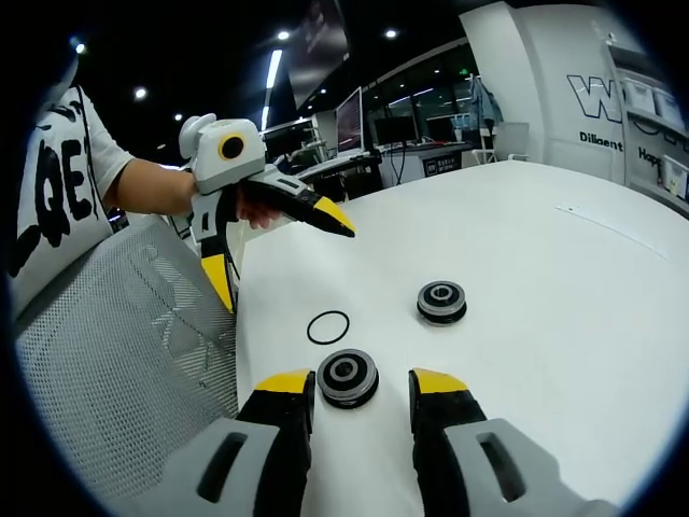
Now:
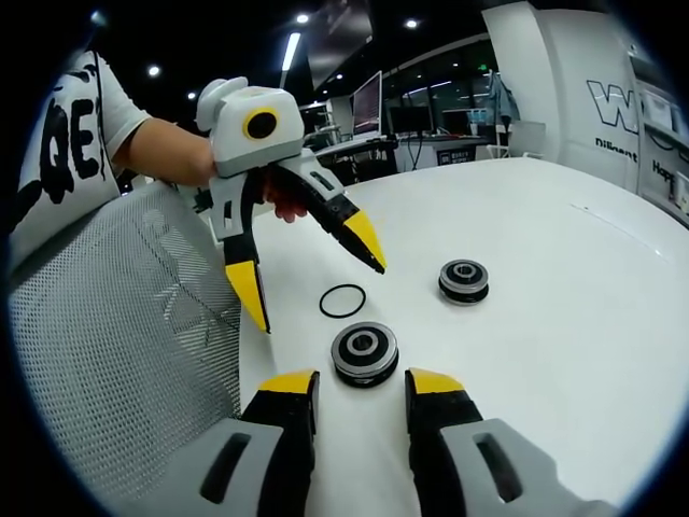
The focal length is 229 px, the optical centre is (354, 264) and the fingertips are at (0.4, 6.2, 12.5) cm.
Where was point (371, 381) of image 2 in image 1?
[355, 403]
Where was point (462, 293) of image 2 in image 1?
[440, 315]
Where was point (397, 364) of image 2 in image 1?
[378, 386]
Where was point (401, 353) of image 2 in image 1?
[380, 377]
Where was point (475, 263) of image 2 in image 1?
[451, 283]
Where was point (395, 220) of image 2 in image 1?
[377, 239]
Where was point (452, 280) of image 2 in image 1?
[429, 304]
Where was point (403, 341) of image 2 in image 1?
[384, 364]
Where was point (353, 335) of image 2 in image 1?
[336, 362]
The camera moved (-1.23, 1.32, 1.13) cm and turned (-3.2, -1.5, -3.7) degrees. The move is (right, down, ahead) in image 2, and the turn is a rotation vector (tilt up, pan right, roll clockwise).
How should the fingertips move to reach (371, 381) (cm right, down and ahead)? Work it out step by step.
Same point in image 1: (355, 403)
Lens distortion: too large to triangulate
Estimated depth ≈ 12.3 cm
Right of the camera ≈ 1.0 cm
Down from the camera ≈ 6.9 cm
Offset = (right, down, depth) - fingertips = (1.0, 6.9, 12.3) - (0.4, 6.2, 12.5) = (0.6, 0.7, -0.2) cm
Between the fingers? yes
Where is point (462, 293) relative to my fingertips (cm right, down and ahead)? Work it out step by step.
Same point in image 1: (440, 315)
Lens distortion: too large to triangulate
Estimated depth ≈ 16.1 cm
Right of the camera ≈ 8.3 cm
Down from the camera ≈ 2.2 cm
Offset = (right, down, depth) - fingertips = (8.3, 2.2, 16.1) - (0.4, 6.2, 12.5) = (7.9, -4.0, 3.6) cm
Between the fingers? no
